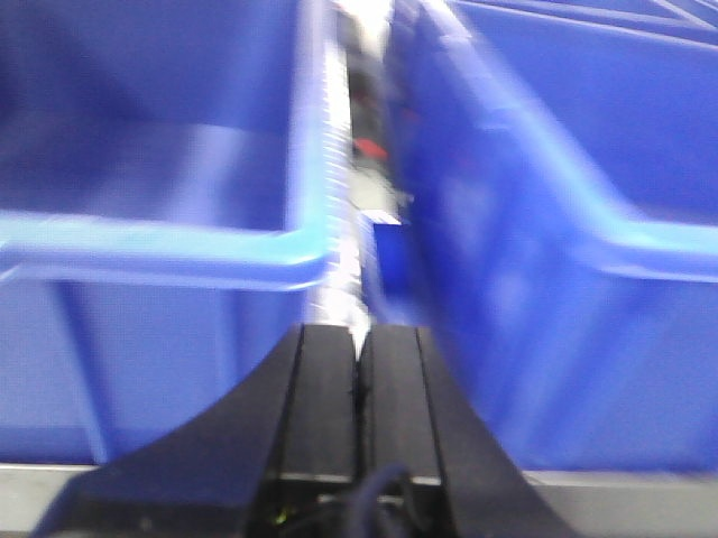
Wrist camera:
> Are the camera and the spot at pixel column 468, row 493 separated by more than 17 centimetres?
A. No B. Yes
A.
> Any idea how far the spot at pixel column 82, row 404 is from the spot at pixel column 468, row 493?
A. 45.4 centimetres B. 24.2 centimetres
B.
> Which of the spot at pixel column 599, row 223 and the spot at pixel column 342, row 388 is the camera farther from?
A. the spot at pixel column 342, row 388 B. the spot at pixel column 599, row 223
B.
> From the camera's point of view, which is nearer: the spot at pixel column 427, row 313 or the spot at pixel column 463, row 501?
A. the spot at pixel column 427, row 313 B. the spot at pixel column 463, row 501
B.
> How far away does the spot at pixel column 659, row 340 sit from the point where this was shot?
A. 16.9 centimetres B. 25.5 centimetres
B.
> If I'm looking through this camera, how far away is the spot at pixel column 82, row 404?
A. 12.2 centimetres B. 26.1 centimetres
B.
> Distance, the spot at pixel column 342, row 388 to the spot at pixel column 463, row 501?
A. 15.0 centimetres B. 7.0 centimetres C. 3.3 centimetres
C.
